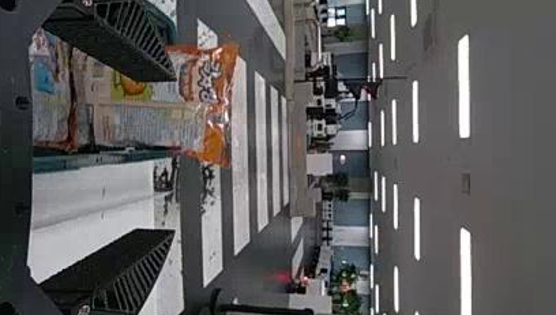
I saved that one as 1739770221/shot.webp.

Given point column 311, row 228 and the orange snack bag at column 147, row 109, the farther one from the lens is point column 311, row 228.
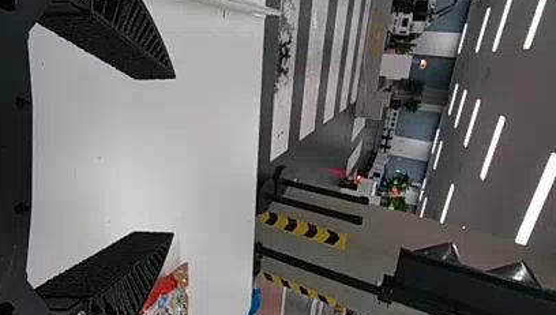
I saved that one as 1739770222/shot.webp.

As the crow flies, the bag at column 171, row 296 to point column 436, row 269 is 1.54 m.
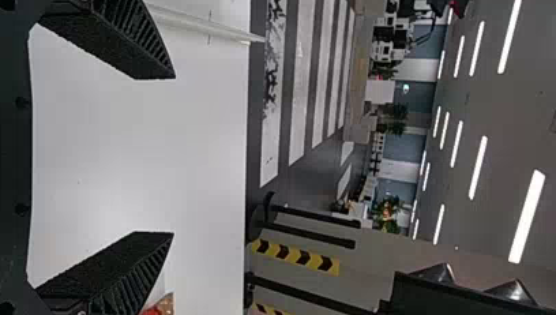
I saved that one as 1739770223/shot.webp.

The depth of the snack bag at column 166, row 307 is 0.42 m.
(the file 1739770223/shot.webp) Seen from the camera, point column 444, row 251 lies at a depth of 2.69 m.
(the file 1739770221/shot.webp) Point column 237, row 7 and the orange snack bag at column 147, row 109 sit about 3.49 m from each other.
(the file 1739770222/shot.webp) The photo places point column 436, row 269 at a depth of 1.54 m.
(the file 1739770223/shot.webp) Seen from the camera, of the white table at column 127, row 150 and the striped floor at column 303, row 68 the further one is the striped floor.
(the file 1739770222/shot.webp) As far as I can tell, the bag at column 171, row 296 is 0.43 m from the camera.
